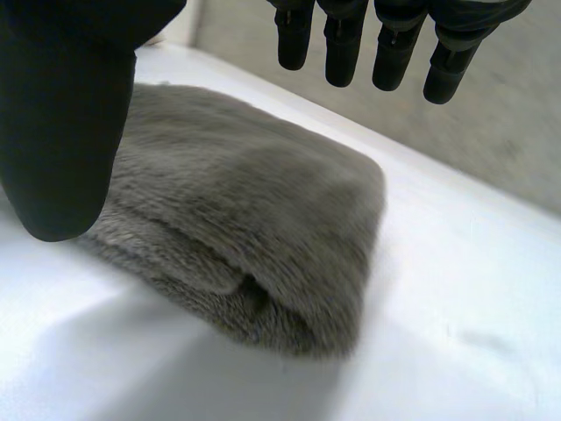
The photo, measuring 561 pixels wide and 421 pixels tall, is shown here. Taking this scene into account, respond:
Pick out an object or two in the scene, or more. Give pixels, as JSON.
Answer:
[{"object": "towel", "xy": [254, 220]}]

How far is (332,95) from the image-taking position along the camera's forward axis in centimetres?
71.2
